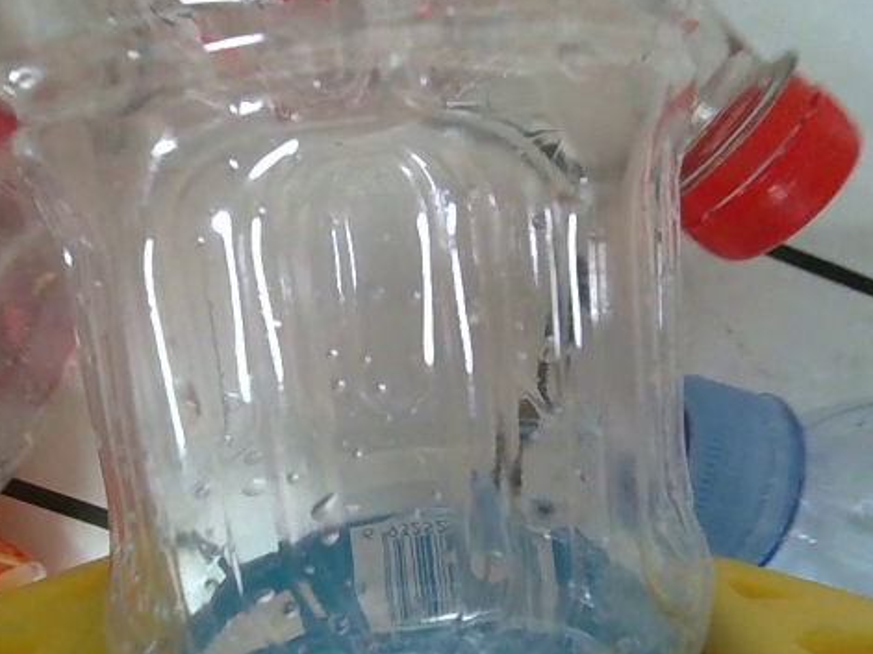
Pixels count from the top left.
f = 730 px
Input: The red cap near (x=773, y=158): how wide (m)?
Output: 0.016 metres
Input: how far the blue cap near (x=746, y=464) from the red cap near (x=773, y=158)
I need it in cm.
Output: 4.7 centimetres
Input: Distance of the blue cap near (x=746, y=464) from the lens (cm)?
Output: 11.0 centimetres
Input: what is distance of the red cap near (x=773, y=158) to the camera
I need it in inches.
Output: 4.4 inches
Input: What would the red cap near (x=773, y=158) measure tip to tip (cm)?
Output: 3.1 centimetres
